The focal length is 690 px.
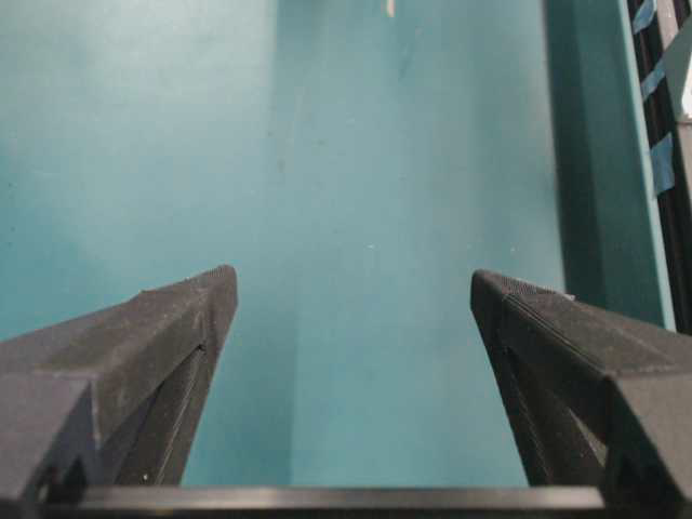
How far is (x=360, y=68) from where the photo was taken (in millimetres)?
268

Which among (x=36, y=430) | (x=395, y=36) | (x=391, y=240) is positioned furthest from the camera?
(x=395, y=36)

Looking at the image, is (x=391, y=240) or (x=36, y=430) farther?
(x=391, y=240)

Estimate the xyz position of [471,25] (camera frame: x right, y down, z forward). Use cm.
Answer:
(5.6, -9.3, 27.8)

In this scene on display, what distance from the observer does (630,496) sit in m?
0.086

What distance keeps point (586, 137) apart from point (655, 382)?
0.186 m

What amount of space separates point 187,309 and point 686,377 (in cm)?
8.6

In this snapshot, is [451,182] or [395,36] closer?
[451,182]

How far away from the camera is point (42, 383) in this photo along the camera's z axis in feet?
0.294

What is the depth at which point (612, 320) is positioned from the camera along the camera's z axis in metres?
0.118

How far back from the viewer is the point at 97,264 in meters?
0.233

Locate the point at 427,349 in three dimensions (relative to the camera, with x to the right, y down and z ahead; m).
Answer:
(0.030, 0.031, 0.225)

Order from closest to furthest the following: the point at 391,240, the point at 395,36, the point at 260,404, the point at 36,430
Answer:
the point at 36,430, the point at 260,404, the point at 391,240, the point at 395,36

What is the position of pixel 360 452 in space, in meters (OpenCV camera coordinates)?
(0.008, 0.061, 0.212)

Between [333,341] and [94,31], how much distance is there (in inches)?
6.15

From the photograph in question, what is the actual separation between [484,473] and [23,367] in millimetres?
153

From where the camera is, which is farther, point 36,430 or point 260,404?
point 260,404

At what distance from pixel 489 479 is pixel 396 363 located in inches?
1.77

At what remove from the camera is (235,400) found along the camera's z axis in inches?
8.55

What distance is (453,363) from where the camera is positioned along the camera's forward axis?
0.223 m

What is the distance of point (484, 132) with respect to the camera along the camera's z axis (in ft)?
0.848

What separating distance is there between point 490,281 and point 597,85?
0.158m

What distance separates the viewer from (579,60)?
0.896 ft
